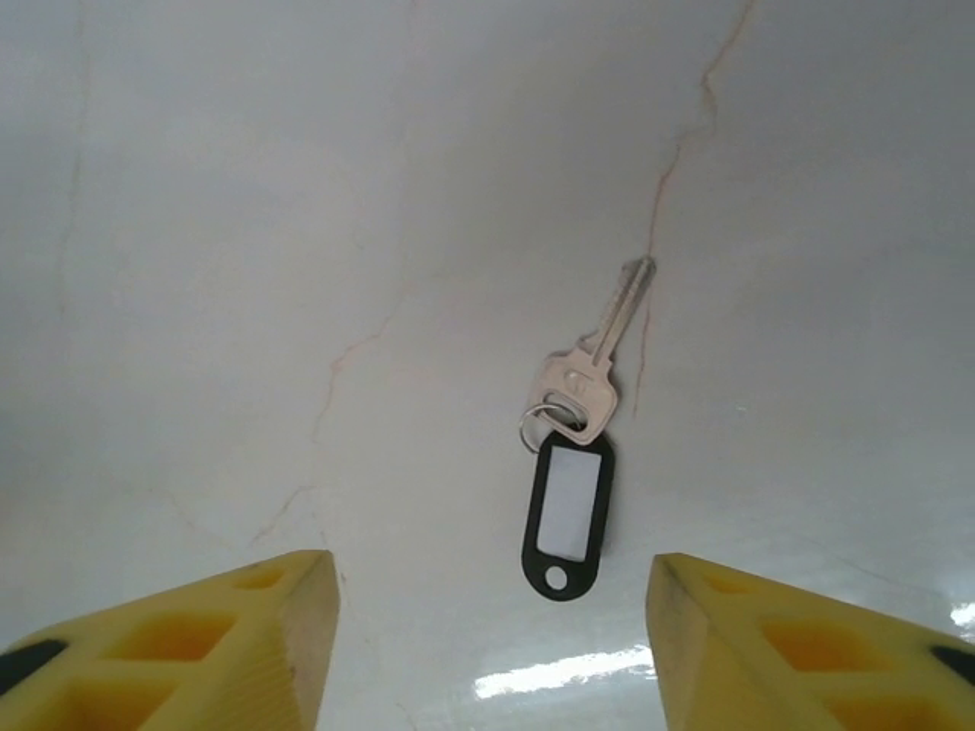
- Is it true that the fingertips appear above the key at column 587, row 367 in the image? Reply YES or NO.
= NO.
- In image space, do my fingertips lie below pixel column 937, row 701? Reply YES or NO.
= NO.
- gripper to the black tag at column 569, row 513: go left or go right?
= right
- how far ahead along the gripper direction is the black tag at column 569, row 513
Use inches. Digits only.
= 2.4
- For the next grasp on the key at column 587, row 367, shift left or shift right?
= right
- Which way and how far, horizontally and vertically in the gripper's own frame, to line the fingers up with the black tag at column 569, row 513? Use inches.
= 0.8 to the right; 1.5 down
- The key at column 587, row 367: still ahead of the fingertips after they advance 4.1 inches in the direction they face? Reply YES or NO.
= NO.
